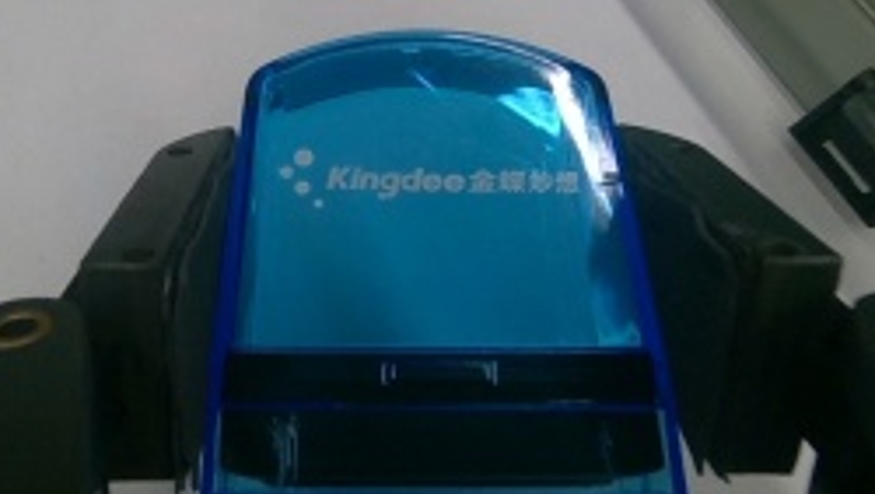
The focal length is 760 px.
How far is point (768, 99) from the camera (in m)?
0.178
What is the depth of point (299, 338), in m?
0.080
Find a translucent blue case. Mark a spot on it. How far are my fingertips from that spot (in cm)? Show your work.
Where the fingertips would meet: at (419, 181), depth ≈ 11.2 cm
Translucent blue case: at (439, 376), depth ≈ 7.7 cm
Forward = object depth - fingertip depth = 7.7 - 11.2 = -3.5 cm
Right of the fingertips ≈ -0.1 cm
Down from the fingertips ≈ 1.8 cm
Distance = sqrt(forward^2 + right^2 + down^2) = sqrt((-3.5)^2 + (-0.1)^2 + 1.8^2) = 3.9 cm
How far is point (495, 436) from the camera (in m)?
0.074
